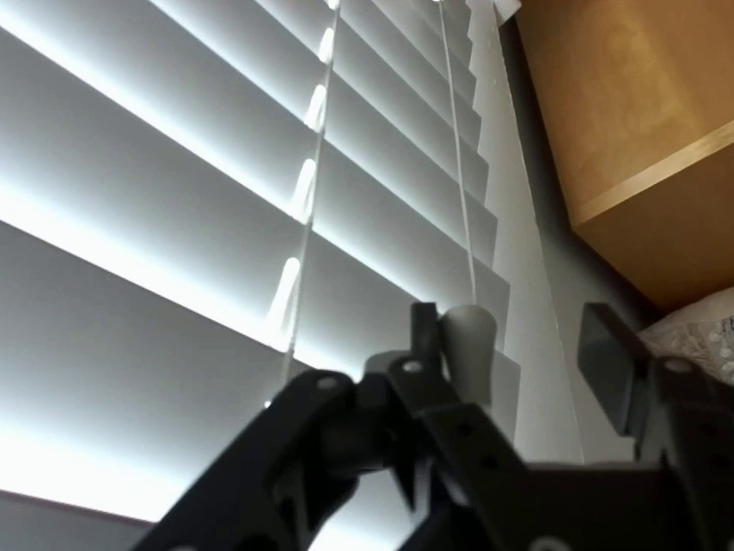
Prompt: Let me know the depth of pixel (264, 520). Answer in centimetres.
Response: 8

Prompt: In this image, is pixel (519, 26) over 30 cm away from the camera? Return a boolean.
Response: true

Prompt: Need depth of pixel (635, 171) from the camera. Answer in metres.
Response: 0.54

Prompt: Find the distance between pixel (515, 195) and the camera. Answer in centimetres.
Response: 43

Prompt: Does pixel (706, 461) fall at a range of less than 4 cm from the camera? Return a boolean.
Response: false

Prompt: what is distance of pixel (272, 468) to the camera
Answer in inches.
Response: 4

